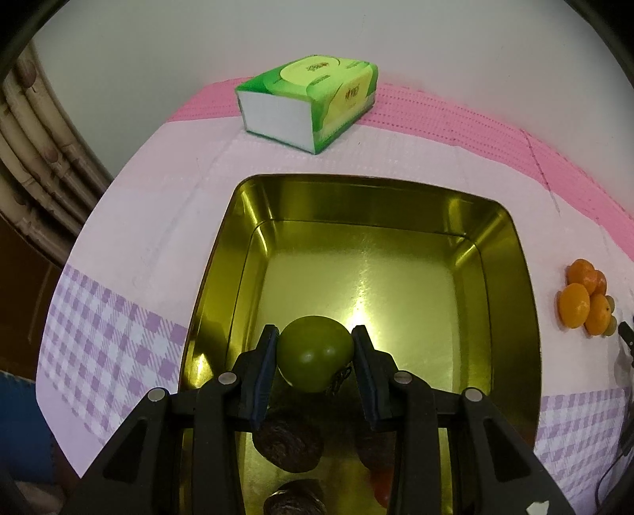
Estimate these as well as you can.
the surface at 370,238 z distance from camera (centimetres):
16
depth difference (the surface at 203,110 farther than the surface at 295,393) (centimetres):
15
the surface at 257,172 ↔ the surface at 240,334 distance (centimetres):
14
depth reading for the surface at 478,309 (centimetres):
14
